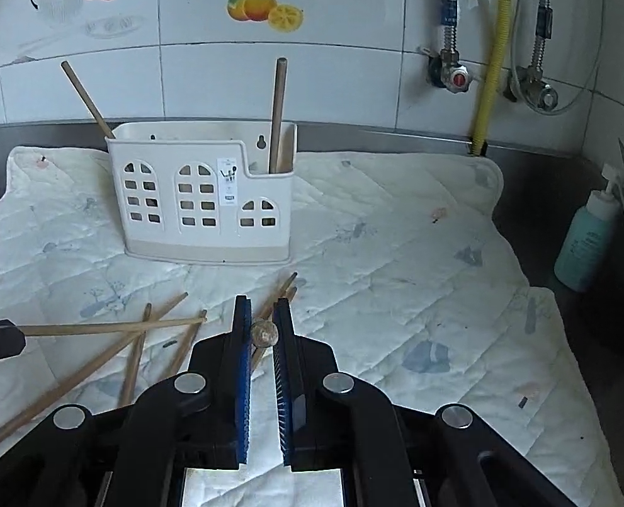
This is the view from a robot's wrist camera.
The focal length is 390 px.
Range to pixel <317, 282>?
40.7 cm
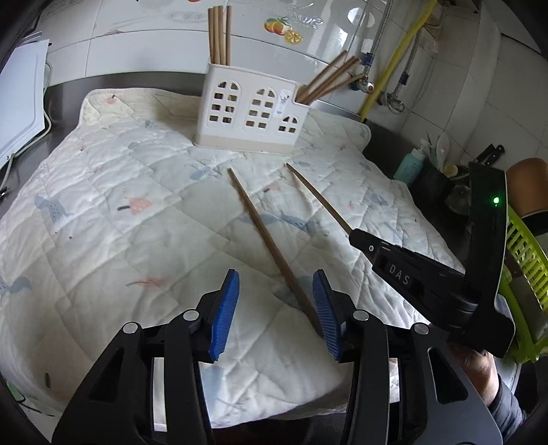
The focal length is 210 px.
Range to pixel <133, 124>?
32.7 cm
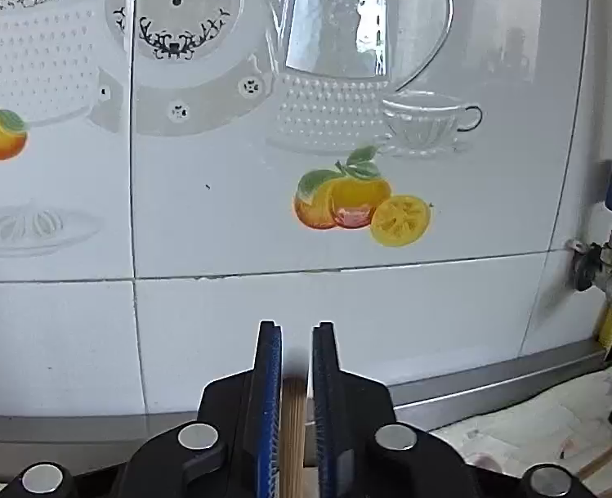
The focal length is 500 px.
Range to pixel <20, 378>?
29.9 cm
